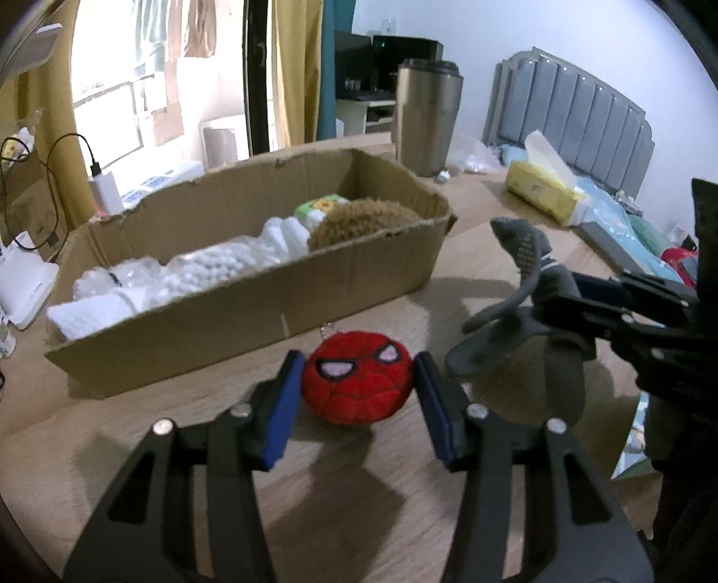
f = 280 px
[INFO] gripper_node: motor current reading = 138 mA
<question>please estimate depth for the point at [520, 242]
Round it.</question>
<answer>From the lens, the point at [520, 242] is about 14 centimeters away.</answer>
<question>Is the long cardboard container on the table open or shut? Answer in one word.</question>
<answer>Open</answer>
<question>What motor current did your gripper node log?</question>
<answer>The logged motor current was 138 mA.</answer>
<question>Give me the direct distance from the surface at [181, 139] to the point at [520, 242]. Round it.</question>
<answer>The distance from the surface at [181, 139] to the point at [520, 242] is 261 centimeters.</answer>
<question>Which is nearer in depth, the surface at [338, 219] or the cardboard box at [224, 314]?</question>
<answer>Comparing the surface at [338, 219] and the cardboard box at [224, 314], the smaller distance from the camera belongs to the cardboard box at [224, 314].</answer>
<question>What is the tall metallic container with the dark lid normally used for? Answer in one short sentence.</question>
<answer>It is normally used for carrying and drinking beverages.</answer>
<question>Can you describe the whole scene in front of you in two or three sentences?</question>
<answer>A wooden table holds a long cardboard box with white wrapped items and a brown fuzzy object inside, and a red plush with a masked face sits between two gripper fingers in front of it. To the right, another black gripper is by a grey fabric item, with a metallic tumbler and a yellow tissue pack further back. Behind the table are yellow curtains, a bright window area and a bed with a grey headboard.</answer>
